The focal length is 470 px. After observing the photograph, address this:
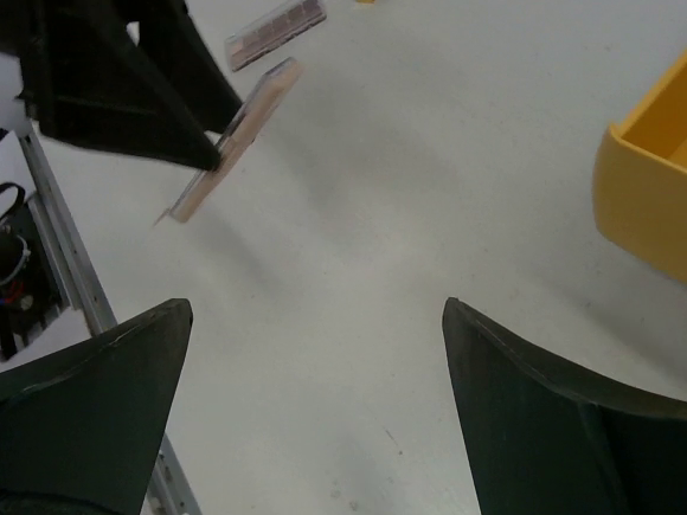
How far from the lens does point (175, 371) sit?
0.451 ft

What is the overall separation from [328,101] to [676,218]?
0.363 metres

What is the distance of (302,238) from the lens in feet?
1.375

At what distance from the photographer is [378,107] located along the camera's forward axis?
44.1 cm

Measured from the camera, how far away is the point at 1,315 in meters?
0.563

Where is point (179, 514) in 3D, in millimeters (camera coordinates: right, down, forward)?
(-131, 206, 365)

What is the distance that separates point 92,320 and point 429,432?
385 millimetres

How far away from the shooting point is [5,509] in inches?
2.73

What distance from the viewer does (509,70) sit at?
396mm

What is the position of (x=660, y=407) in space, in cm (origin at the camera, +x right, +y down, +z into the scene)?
(4.6, 2.2, 6.7)

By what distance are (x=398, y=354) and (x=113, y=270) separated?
349mm

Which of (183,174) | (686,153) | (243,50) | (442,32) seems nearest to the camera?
(686,153)

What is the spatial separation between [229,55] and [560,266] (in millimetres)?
464

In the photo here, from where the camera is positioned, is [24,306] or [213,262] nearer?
[213,262]

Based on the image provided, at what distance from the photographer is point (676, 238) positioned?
17.7cm

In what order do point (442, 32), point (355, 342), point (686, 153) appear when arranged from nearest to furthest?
point (686, 153)
point (355, 342)
point (442, 32)

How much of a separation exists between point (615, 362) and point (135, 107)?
30.6cm

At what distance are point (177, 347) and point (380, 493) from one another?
9.04 inches

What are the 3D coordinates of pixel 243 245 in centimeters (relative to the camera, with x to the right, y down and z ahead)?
(-9.6, -1.1, 44.6)

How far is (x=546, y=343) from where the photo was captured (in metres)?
0.303

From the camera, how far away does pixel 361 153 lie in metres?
0.428

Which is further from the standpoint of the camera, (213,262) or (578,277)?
(213,262)

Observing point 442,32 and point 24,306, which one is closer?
point 442,32
